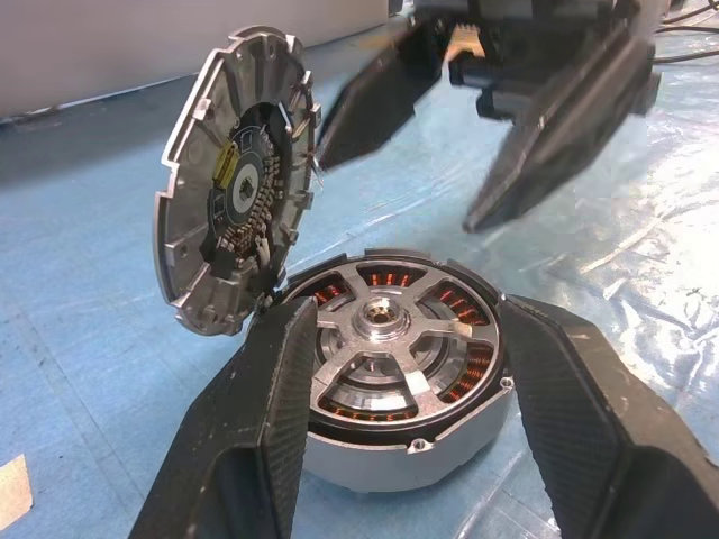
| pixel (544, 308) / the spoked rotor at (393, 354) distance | 67 mm |
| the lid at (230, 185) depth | 126 mm |
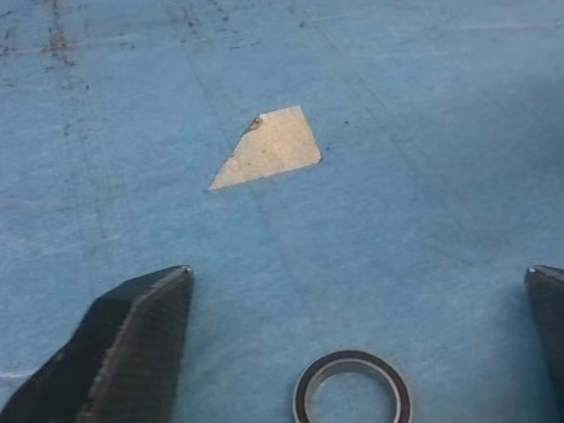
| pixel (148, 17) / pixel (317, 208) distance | 112 mm |
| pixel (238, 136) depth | 144 mm |
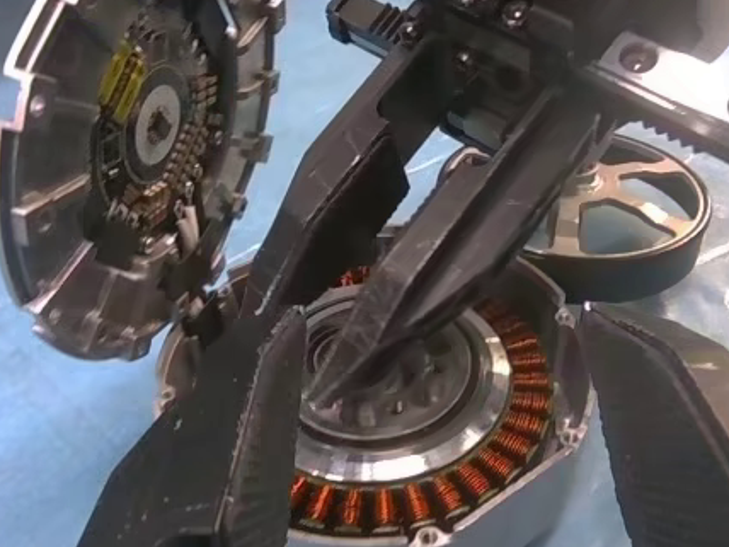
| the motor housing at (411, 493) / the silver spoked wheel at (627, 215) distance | 122 mm |
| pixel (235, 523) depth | 65 mm |
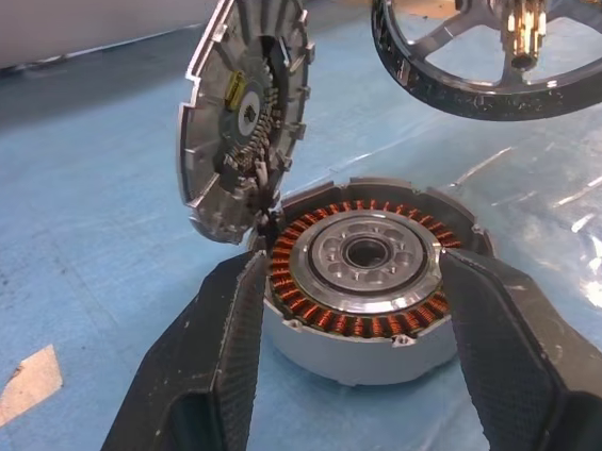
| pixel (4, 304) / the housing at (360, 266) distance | 173 mm |
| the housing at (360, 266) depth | 159 mm |
